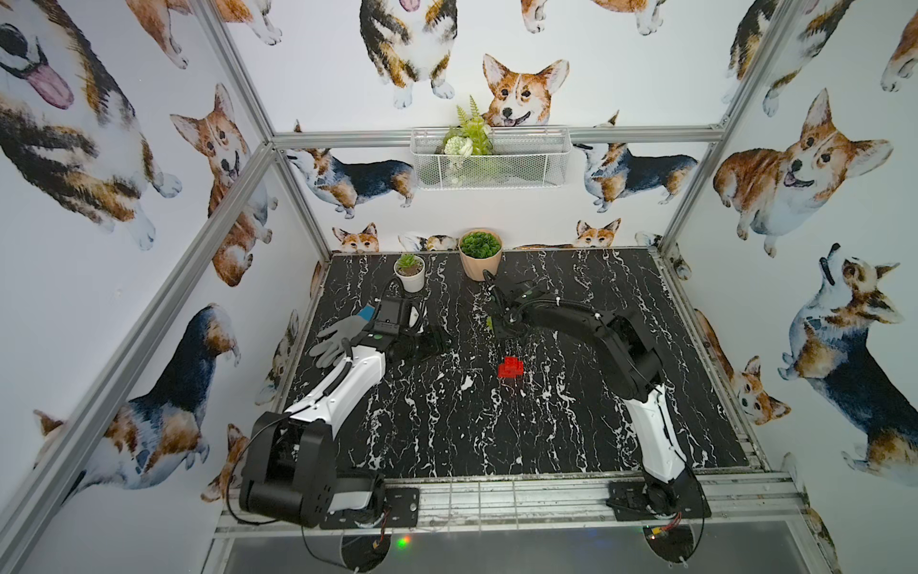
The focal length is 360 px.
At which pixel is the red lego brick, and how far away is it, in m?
(512, 367), 0.912 m
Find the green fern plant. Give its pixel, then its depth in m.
(471, 136), 0.842 m
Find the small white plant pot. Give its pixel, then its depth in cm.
(411, 268), 109.2 cm
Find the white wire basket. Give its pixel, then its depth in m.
(445, 158), 0.860 m
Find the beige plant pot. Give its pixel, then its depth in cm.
(480, 249), 109.2 cm
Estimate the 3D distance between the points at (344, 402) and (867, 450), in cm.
89.6
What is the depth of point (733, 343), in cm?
102.3
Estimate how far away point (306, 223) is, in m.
1.125
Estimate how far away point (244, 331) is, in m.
0.783
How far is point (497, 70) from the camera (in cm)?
85.3
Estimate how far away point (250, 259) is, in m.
0.857
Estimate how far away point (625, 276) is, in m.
1.173
